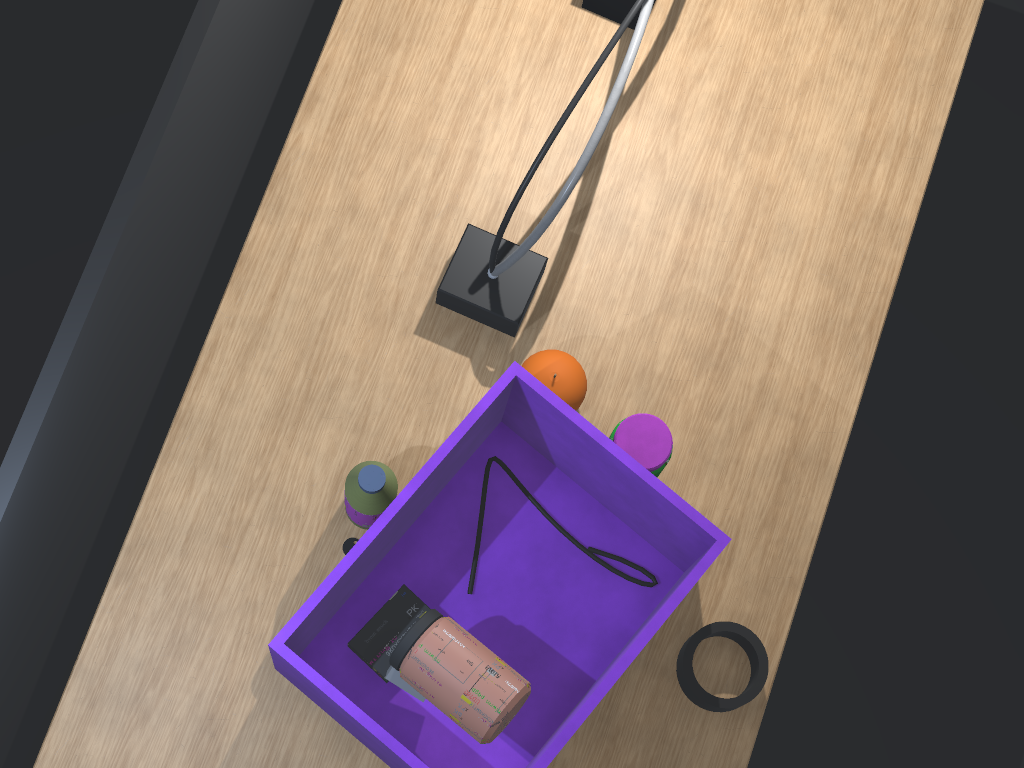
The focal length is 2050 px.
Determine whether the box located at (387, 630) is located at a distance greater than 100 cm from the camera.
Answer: Yes
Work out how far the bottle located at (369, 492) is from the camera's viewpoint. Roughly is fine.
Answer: 223 cm
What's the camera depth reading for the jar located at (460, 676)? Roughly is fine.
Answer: 218 cm
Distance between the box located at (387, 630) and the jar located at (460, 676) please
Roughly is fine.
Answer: 16 cm
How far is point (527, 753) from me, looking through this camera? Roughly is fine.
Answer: 232 cm
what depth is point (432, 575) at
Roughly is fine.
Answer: 236 cm
